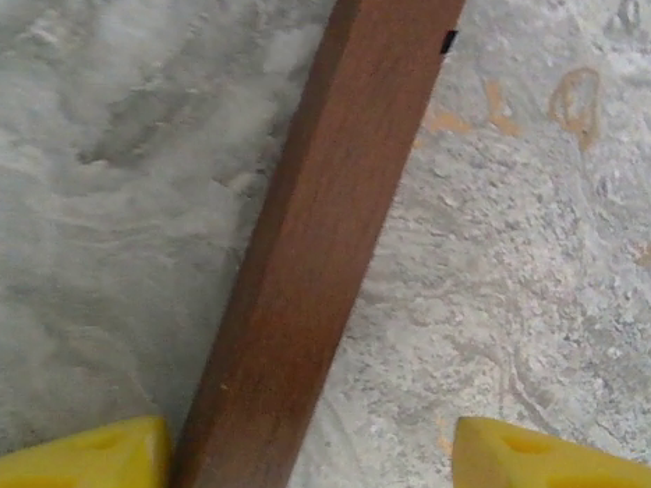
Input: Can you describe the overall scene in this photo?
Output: A long brown piece of wood lies diagonally across a rough, grey, concrete-like surface. The surface has some orange-brown marks on the right, and there is a small black mark near the upper end of the wood. Two yellow gripper fingers show at the bottom corners.
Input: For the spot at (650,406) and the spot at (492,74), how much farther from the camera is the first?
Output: The gap is 1.0 inches.
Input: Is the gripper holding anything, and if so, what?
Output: No, the gripper's jaws are open and it isn't holding anything.
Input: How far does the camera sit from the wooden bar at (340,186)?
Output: About 3.5 inches.
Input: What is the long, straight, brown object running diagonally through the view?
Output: A wooden bar
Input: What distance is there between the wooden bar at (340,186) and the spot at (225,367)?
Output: They're about 1.3 inches apart.
